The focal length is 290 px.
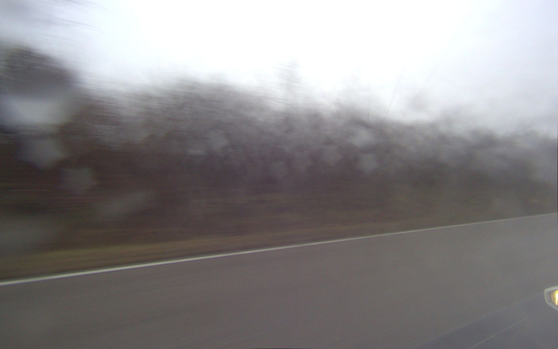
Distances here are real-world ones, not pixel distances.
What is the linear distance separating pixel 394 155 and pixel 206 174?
10.0 metres

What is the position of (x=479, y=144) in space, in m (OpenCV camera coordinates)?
(13.72, -2.16, 19.80)

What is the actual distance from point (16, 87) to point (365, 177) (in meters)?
13.3

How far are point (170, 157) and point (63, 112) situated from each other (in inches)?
123

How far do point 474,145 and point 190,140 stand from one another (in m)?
19.8

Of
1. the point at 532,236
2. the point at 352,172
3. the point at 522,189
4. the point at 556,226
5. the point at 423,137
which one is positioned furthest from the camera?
the point at 522,189

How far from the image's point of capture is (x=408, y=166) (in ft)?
52.6

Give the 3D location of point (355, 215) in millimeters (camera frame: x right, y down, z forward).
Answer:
(2933, 1464, 11209)

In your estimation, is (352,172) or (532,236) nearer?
(532,236)

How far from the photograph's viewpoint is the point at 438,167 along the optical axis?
670 inches

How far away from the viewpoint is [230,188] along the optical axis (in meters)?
10.0

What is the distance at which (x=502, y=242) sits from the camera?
6.70 metres

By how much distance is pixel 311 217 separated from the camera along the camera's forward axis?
1020 centimetres

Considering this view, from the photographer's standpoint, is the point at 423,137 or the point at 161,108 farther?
the point at 423,137

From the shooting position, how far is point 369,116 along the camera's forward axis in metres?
15.9

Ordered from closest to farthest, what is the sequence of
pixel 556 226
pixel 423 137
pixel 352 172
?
pixel 556 226
pixel 352 172
pixel 423 137

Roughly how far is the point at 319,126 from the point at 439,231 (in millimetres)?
7349

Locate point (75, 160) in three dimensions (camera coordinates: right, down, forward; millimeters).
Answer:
(-6295, -477, 8753)

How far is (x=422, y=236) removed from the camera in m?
7.39

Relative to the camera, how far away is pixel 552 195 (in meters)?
22.8

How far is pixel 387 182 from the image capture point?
14.8 metres

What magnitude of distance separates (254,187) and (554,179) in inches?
1210
